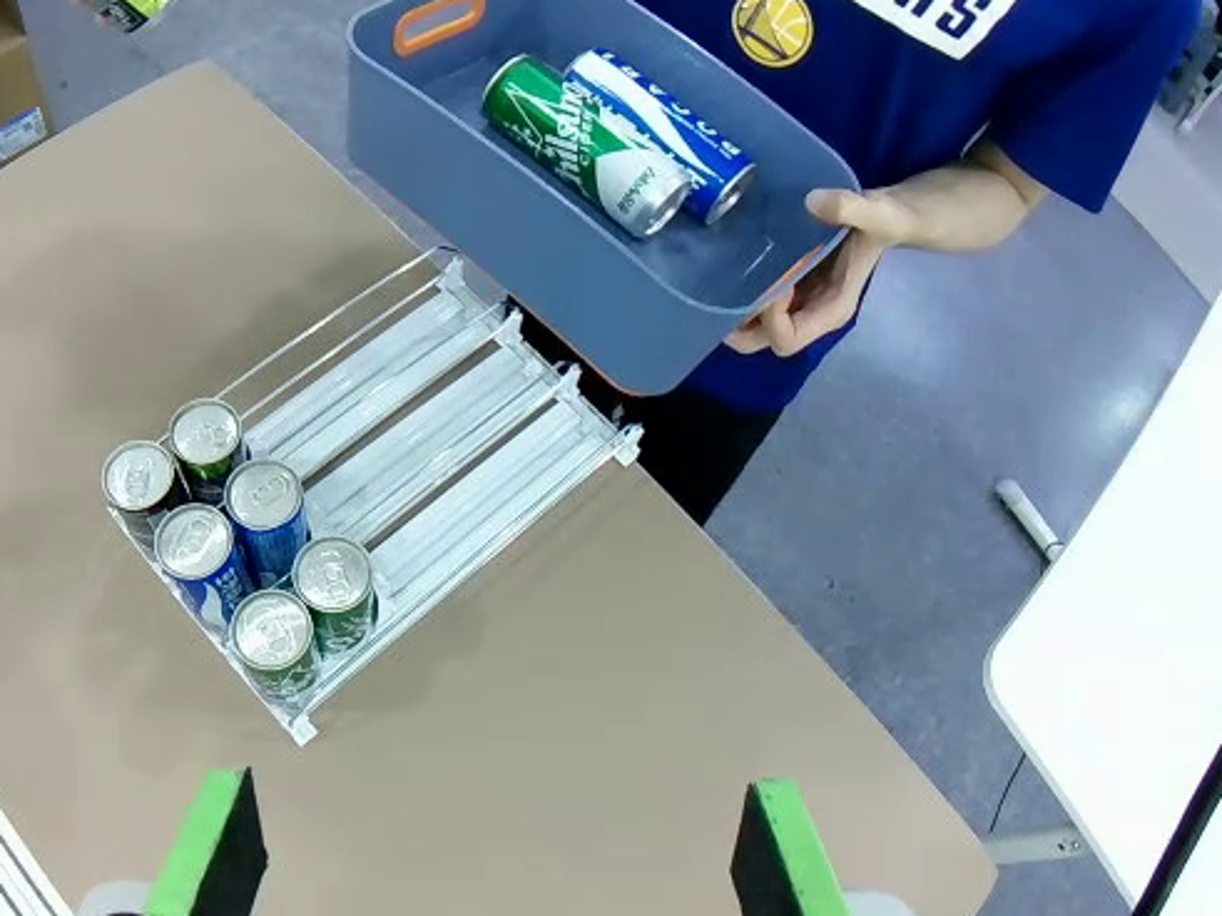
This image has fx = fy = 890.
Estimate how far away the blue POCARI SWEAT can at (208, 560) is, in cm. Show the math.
Actual span ~ 4.4 cm
Endpoints: (178, 582), (233, 543)
Span in pixels = sqrt((233 - 178)**2 + (582 - 543)**2) = 67 px
Distance from the camera = focal length * actual span / span in pixels = 890 * 4.4 / 67 = 58.4 cm
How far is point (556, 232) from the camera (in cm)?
45.6
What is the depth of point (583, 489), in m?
0.755
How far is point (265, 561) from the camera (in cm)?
56.3
